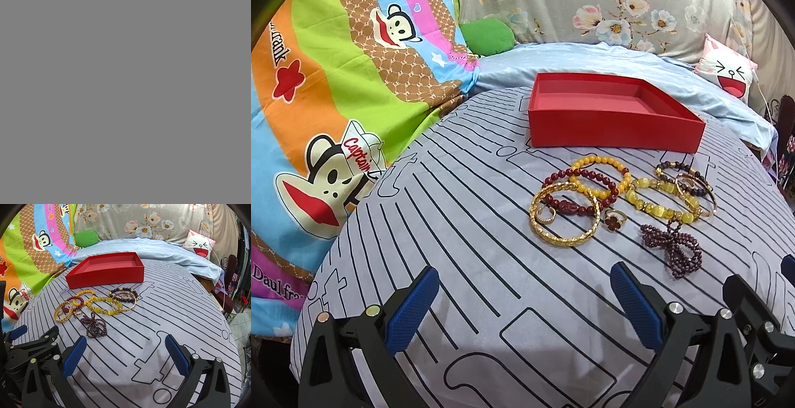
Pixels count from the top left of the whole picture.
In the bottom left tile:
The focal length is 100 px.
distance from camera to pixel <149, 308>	20.2 cm
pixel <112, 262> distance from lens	43.1 cm
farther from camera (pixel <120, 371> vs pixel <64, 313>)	Pixel <64, 313>
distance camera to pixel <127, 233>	100.4 cm
